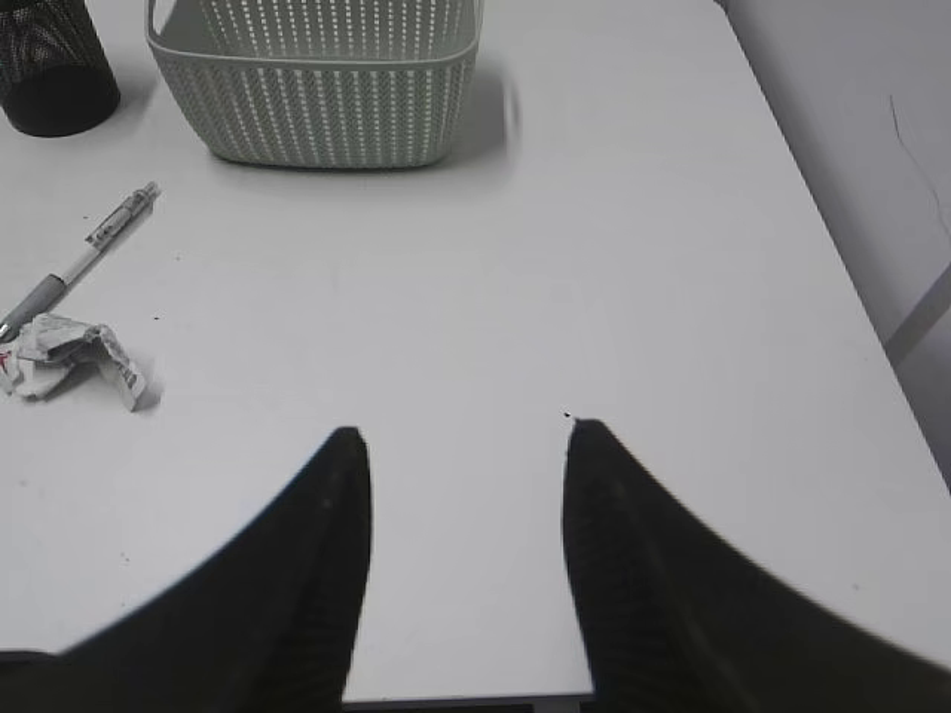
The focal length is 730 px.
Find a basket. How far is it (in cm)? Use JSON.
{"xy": [329, 89], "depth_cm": 43.4}
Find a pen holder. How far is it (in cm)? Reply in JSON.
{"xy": [52, 67], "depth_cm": 48.2}
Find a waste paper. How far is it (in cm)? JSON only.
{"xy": [67, 358], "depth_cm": 37.7}
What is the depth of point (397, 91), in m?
0.439
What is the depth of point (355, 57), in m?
0.566
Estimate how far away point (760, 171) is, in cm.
50.8
